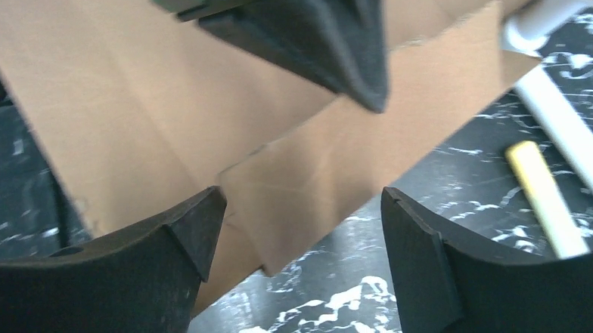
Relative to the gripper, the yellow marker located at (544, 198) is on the right.
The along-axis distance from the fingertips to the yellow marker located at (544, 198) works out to 6 cm.
